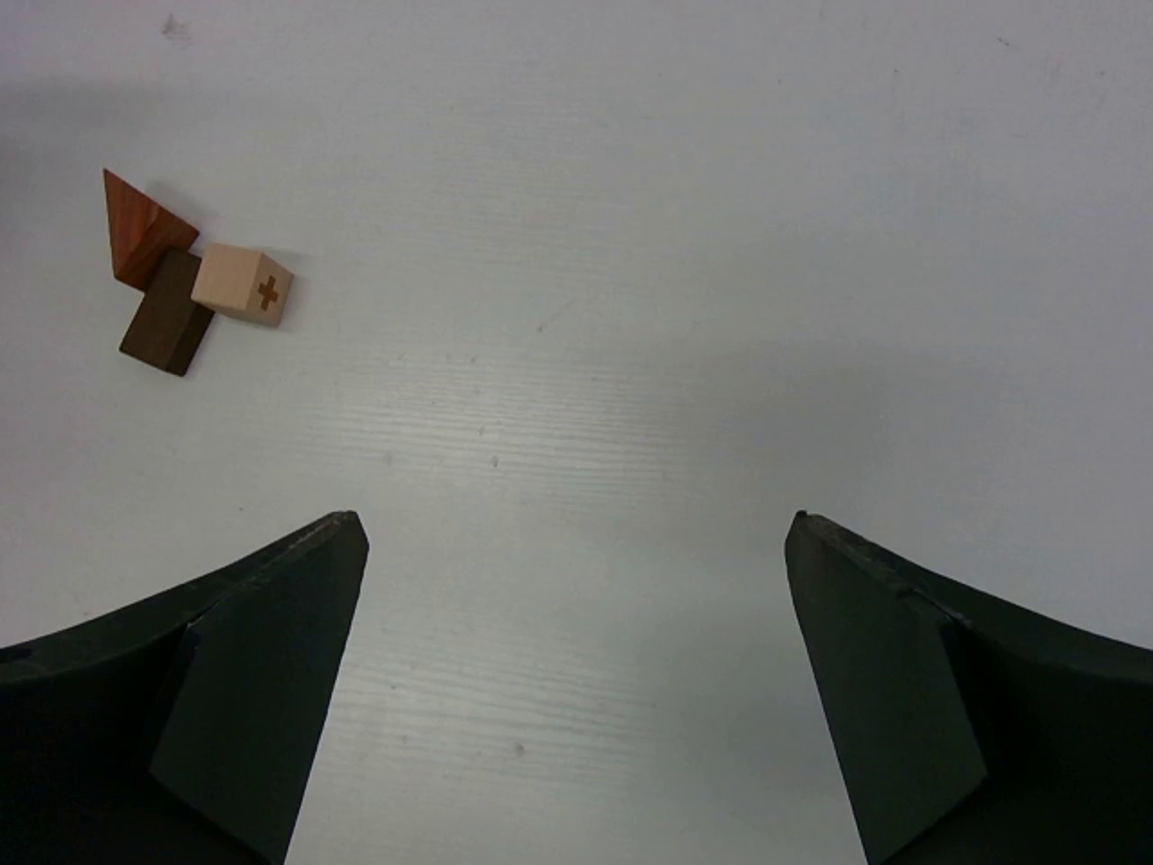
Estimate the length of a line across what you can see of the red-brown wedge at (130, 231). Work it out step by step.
Real size ≈ 3.5 cm
Edges: (111, 260), (152, 201)
Size in pixels = √((152 − 111)² + (260 − 201)²) = 72 px
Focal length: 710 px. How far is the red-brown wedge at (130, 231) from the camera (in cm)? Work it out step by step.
Depth = focal length × real size / size in pixels = 710 × 3.5 / 72 = 34.5 cm
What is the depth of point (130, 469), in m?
0.355
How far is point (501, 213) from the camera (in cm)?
35.5
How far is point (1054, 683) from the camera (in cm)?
6.4
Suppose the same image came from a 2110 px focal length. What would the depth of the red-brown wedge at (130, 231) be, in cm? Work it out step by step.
Depth = focal length × real size / size in pixels = 2110 × 3.5 / 72 = 102.6 cm
